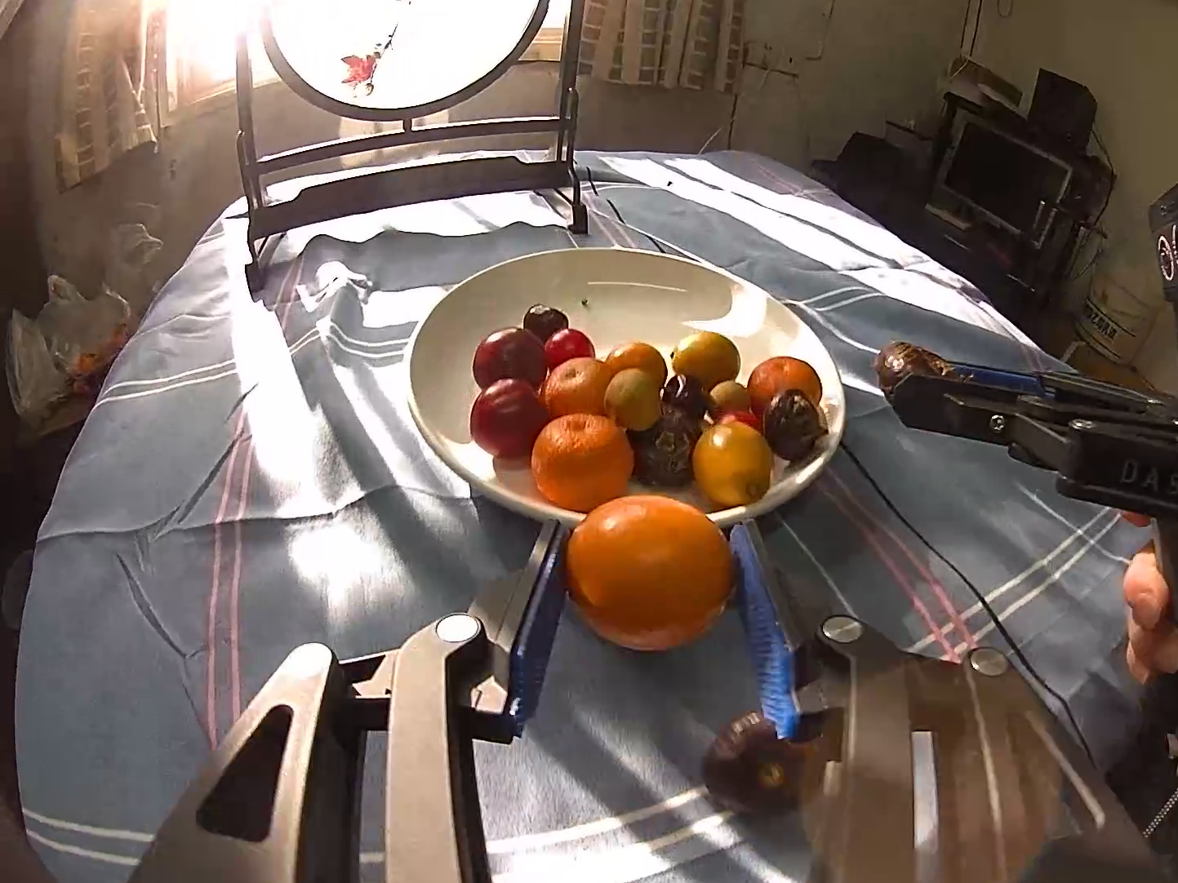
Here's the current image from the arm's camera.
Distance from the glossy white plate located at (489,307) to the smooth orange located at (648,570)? 27.1 centimeters.
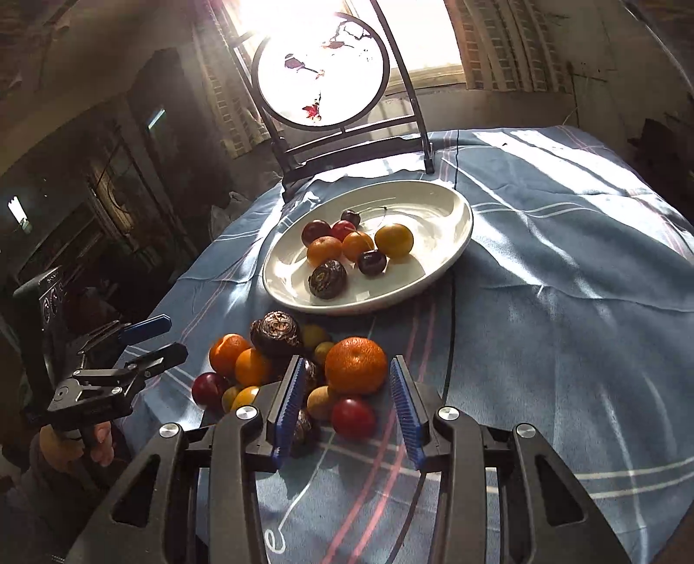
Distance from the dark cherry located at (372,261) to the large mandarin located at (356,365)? 12.5 centimeters.
